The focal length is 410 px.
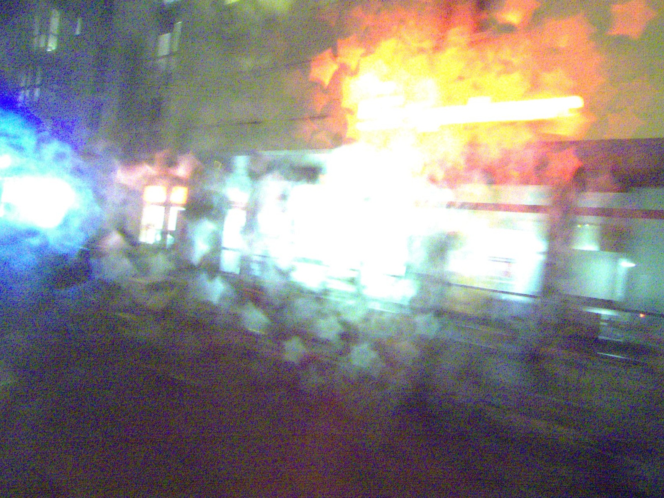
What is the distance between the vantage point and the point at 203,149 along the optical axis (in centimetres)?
1043

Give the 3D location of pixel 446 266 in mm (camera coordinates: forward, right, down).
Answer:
(8484, 2414, 348)

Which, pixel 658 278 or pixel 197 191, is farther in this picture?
pixel 197 191

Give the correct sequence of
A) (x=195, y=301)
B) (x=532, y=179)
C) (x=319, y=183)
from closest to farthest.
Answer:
(x=195, y=301)
(x=532, y=179)
(x=319, y=183)

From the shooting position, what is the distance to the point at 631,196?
673 centimetres

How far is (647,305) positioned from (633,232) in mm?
1216

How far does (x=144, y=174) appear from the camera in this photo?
18119mm

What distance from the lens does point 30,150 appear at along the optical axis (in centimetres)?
2278

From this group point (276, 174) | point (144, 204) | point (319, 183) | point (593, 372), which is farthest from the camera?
point (144, 204)

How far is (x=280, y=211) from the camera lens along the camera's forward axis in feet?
41.7

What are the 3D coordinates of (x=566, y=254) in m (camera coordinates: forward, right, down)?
(7.26, 4.29, 0.09)

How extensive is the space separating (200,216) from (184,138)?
5310 millimetres

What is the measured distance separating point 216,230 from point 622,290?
12.7 metres

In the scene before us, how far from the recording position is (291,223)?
40.8 feet

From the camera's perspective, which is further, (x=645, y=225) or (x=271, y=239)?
(x=271, y=239)

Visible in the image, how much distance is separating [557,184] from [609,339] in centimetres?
305

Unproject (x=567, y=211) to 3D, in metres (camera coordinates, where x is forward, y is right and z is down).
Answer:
(7.29, 4.33, -0.66)

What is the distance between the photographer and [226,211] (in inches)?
597

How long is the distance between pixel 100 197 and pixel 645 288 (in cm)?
1927

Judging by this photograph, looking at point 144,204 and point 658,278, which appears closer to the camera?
point 658,278

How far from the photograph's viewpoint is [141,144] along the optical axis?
60.4 ft

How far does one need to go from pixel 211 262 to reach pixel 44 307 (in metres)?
8.28

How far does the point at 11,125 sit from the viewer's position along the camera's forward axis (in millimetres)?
24249
